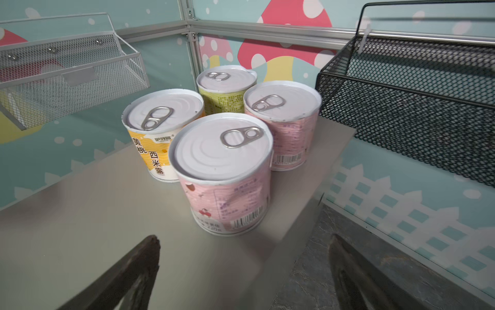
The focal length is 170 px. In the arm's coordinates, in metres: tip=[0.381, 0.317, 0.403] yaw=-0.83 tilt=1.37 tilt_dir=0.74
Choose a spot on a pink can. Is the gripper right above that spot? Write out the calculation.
Pink can: pixel (282, 102)
Spot straight below the gripper: (242, 275)
Gap right in the picture ≈ 0.040 m
Gap up in the picture ≈ 0.112 m
Picture right, in the arm's axes = (cos(yaw), sin(yaw)) = (cos(-0.83), sin(-0.83)) = (0.675, -0.738)
Picture up, in the arm's axes = (-sin(yaw), cos(yaw)) = (0.738, 0.675)
Move = gap right × picture right + gap up × picture up = 0.040 × (0.675, -0.738) + 0.112 × (0.738, 0.675) = (0.110, 0.046) m
Goal = tip + move = (0.381, 0.317) + (0.110, 0.046) = (0.491, 0.363) m
Length of the move = √(0.110² + 0.046²) = 0.119 m
Lined up (within 0.02 m)? 0.119 ≥ 0.02, so no
